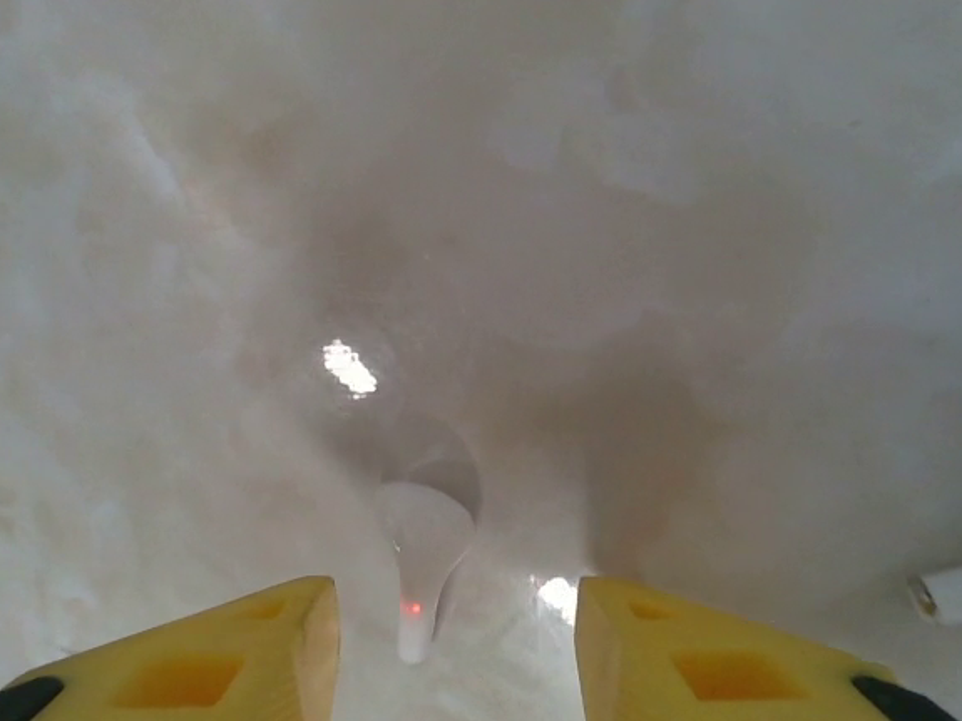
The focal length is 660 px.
The remaining forward travel before the fingers are even with the smooth white earbud @ x=429, y=527 is 0.018 metres.
